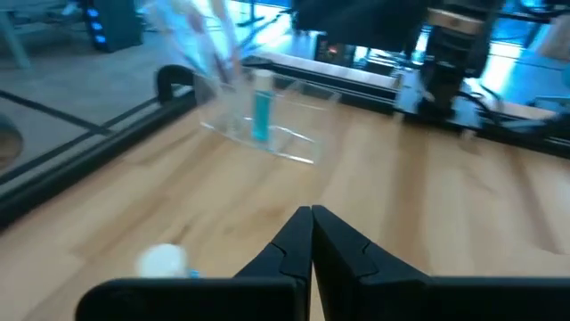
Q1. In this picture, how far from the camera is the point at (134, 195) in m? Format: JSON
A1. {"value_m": 0.306}

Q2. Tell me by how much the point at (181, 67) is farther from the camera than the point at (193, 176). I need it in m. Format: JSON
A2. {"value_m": 0.134}

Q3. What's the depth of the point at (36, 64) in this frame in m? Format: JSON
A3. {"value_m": 2.591}

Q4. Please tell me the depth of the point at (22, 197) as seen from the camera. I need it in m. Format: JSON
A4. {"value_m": 0.271}

